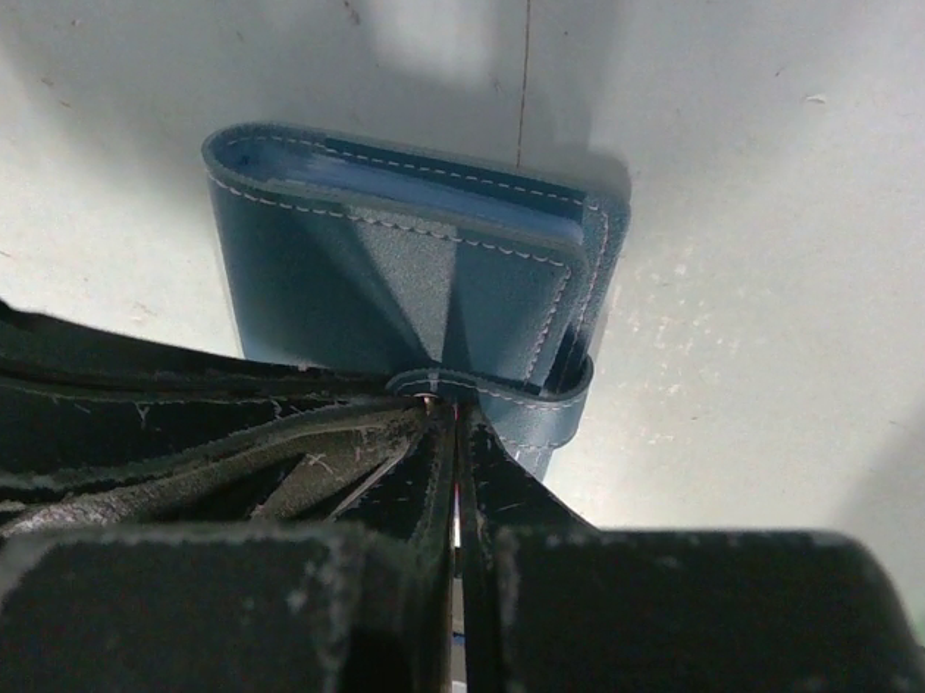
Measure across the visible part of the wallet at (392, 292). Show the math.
True span: about 7.3 cm
Endpoints: (224, 253), (590, 338)
Span in the image = sqrt((590 - 224)^2 + (338 - 253)^2) = 376 px
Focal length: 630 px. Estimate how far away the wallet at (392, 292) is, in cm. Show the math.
Distance = focal length * true span / span in the image = 630 * 7.3 / 376 = 12.2 cm
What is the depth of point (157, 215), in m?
0.13
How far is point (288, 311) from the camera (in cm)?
12.6
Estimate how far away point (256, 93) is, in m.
0.11
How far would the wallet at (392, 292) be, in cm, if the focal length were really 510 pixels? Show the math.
Distance = focal length * true span / span in the image = 510 * 7.3 / 376 = 9.9 cm
